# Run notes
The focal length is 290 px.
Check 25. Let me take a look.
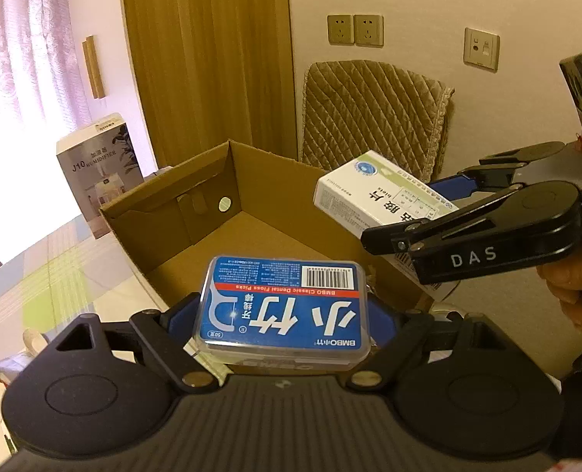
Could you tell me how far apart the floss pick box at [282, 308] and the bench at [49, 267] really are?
51.2 cm
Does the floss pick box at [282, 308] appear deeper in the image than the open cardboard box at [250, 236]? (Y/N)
N
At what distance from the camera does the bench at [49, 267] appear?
39.0 cm
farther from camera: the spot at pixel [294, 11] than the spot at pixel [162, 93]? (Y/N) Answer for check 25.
Y
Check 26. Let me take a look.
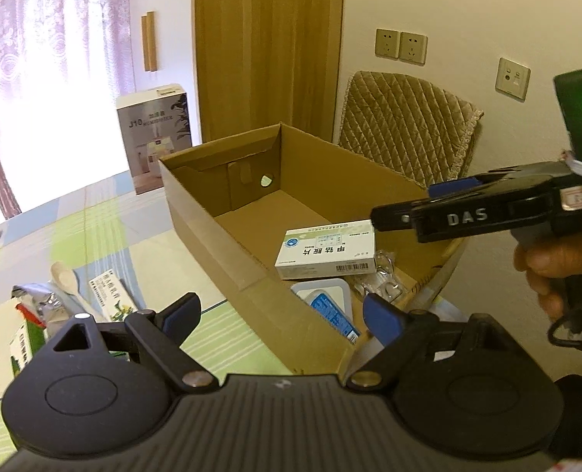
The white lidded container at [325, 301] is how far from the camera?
24.9 cm
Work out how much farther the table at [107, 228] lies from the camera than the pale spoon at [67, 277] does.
10.0 cm
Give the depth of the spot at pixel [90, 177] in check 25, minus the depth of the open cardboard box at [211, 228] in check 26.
13.4 cm
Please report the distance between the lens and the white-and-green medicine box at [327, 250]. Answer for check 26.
34.4 cm
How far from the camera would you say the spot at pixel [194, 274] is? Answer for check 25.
37.9 cm
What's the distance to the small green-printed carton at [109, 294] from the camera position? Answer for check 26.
29.5 cm
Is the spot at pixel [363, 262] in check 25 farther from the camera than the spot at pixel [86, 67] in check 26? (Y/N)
N
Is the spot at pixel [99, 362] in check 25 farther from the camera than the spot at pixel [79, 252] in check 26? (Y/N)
N
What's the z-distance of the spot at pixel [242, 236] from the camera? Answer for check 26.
42.8 cm
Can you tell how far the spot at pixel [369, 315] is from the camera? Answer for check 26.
12.8 cm
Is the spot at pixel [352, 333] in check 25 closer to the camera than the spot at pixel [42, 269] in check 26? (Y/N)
Y
